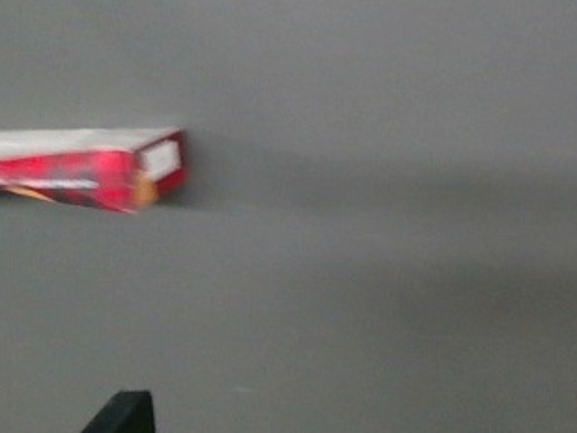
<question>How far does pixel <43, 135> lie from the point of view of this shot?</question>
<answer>about 563 millimetres</answer>
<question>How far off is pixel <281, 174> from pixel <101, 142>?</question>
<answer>about 131 millimetres</answer>
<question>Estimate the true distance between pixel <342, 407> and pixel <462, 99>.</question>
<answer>about 274 millimetres</answer>
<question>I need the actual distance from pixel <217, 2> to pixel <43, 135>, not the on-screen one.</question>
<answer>about 160 millimetres</answer>
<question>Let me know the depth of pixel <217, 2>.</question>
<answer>about 532 millimetres</answer>
